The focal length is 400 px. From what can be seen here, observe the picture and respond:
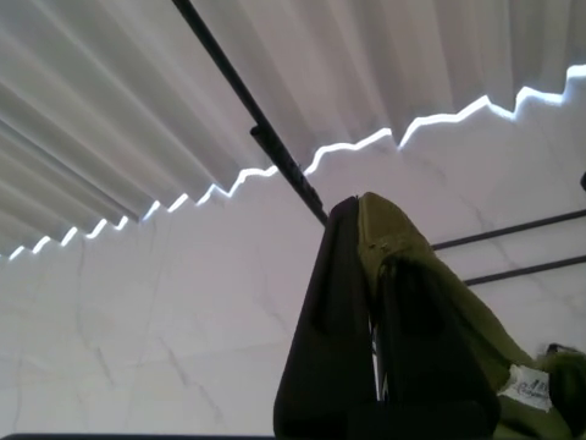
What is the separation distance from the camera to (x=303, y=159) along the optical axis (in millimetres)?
1641

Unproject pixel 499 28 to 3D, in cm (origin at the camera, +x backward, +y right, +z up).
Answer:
(-115.9, 64.2, 59.2)

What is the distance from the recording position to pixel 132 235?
194.6cm

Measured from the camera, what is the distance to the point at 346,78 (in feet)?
4.533

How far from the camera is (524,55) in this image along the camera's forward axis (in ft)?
4.045

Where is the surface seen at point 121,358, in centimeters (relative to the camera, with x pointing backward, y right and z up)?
(-161.8, -67.2, -55.1)

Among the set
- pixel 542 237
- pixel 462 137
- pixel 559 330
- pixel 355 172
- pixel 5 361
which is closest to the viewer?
pixel 559 330

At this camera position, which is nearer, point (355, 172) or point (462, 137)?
point (462, 137)

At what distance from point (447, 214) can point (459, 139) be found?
1.055 ft

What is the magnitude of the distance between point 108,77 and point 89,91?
96 millimetres

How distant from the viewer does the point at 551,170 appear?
1207 mm

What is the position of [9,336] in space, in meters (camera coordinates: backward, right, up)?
(-1.986, -1.340, -0.556)

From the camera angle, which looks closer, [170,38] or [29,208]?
[170,38]

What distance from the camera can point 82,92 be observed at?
1.421 metres

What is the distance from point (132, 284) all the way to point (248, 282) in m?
0.597

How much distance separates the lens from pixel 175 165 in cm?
172.2

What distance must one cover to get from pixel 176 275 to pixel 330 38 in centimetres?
111.1

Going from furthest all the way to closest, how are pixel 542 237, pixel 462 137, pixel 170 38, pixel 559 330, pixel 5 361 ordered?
1. pixel 5 361
2. pixel 462 137
3. pixel 170 38
4. pixel 542 237
5. pixel 559 330

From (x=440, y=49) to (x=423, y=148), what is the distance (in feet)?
1.192

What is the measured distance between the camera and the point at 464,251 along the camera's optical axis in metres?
1.207

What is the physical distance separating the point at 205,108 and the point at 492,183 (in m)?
1.068

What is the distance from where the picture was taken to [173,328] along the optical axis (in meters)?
1.577

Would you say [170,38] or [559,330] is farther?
[170,38]
